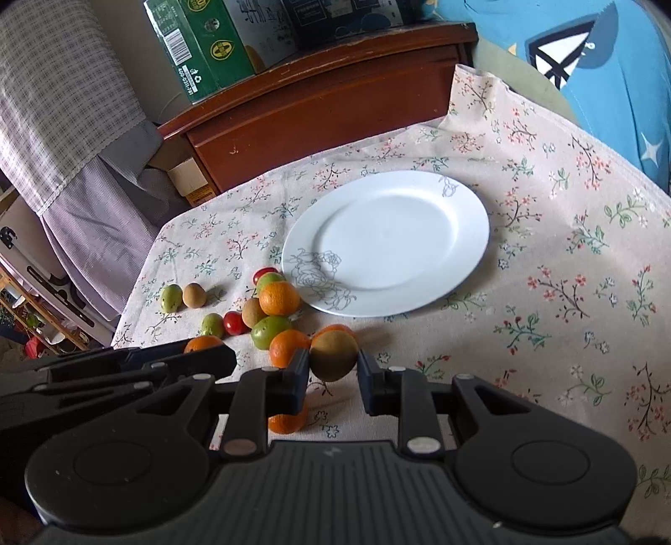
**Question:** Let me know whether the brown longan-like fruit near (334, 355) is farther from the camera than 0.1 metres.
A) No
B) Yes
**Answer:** B

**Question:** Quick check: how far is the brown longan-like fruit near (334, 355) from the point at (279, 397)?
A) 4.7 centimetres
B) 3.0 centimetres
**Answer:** A

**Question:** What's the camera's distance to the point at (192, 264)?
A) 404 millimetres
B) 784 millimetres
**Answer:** A

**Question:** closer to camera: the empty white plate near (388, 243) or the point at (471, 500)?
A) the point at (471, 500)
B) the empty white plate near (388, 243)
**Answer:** A

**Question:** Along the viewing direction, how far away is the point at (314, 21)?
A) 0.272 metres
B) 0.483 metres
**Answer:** B

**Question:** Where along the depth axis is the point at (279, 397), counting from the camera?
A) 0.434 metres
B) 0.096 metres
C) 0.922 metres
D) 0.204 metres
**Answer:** B

